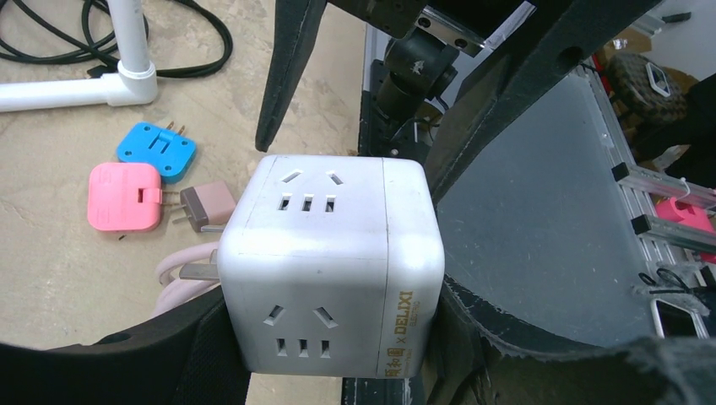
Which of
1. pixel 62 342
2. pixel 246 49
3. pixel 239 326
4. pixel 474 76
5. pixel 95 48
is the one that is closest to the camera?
pixel 239 326

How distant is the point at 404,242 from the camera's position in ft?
0.295

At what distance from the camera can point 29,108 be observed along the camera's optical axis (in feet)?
1.158

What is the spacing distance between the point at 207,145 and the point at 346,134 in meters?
0.181

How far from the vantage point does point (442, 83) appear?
42.6cm

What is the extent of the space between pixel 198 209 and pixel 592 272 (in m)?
0.546

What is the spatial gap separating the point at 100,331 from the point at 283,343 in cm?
28.3

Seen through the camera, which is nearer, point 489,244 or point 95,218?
point 95,218

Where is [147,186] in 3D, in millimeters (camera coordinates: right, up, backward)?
(-208, 19, -346)

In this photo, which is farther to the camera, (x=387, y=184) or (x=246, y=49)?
(x=246, y=49)

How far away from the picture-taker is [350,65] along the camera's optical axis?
57.5 cm

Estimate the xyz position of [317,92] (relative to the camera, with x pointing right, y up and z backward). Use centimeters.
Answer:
(-6.7, 16.2, -51.9)

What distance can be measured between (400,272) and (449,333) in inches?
0.86

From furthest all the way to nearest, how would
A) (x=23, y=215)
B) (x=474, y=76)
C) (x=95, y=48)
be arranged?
(x=95, y=48)
(x=23, y=215)
(x=474, y=76)

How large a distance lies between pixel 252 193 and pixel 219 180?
30.1cm

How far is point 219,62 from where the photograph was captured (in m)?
0.467

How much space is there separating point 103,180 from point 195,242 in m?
0.099

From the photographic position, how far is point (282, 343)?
10.4 cm

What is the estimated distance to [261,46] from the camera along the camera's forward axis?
1.709ft

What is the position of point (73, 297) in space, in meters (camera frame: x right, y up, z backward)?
(-0.245, -0.078, -0.302)

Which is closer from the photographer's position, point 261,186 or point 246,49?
point 261,186

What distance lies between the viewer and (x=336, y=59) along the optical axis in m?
0.568

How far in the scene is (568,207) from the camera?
1.943 feet
